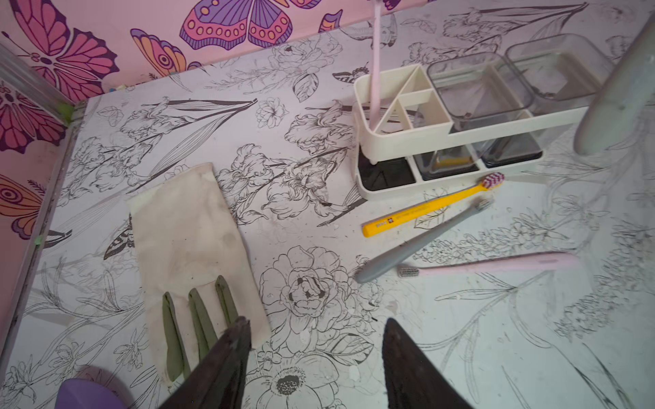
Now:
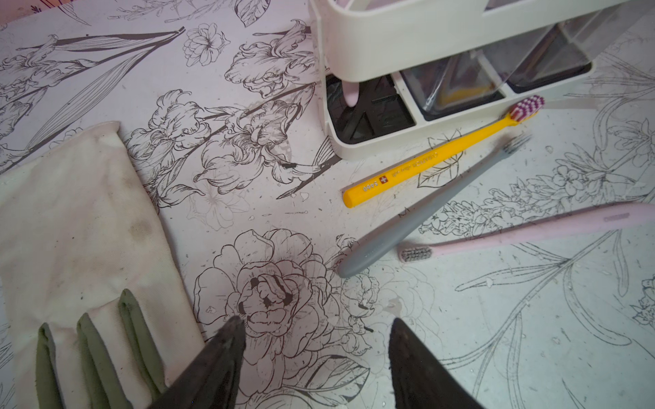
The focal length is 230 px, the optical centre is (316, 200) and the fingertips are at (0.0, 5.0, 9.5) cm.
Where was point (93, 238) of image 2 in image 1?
[198, 241]
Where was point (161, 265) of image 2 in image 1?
[241, 263]
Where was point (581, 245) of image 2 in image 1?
[524, 278]
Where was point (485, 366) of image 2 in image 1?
[451, 351]
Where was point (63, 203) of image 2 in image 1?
[177, 216]
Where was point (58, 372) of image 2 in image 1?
[177, 322]
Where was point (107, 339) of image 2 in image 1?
[207, 306]
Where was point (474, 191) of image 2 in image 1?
[453, 234]
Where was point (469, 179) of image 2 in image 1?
[450, 225]
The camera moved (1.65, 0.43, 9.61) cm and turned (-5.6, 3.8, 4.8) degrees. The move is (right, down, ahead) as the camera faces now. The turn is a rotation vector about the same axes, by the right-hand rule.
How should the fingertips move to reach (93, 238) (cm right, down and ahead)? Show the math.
Match in image 1: (198, 241)
Lens distortion: small
Without the rotation = (198, 241) rotated by (5.6, -3.8, -4.8) degrees = (183, 230)
Disparity in x = 183 - 93 = 90 px
Pixels from centre = 183 - 316 = -133 px
Depth = (focal length * move right - pixels from centre * move ahead) / disparity = (230 * 1.65 - (-133) * 9.61) / 90 = (379.5 - (-1278.13)) / 90 = 1657.63 / 90 = 18.4 cm
Right of the camera: about -17.9 cm
Down from the camera: about 2.9 cm
Offset = (right, down, depth) - fingertips = (-17.9, 2.9, 18.4) - (0.0, 5.0, 9.5) = (-17.9, -2.1, 8.9) cm
Between the fingers? no
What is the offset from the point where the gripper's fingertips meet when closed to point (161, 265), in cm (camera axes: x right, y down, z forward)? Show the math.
Match in image 1: (241, 263)
Lens distortion: small
Without the rotation = (241, 263) rotated by (5.6, -3.8, -4.8) degrees = (230, 247)
Disparity in x = 230 - 161 = 69 px
Pixels from centre = 230 - 316 = -86 px
Depth = (focal length * move right - pixels from centre * move ahead) / disparity = (230 * 1.65 - (-86) * 9.61) / 69 = (379.5 - (-826.46)) / 69 = 1205.96 / 69 = 17.5 cm
Right of the camera: about -11.8 cm
Down from the camera: about 4.7 cm
Offset = (right, down, depth) - fingertips = (-11.8, 4.7, 17.5) - (0.0, 5.0, 9.5) = (-11.8, -0.3, 8.0) cm
Between the fingers? no
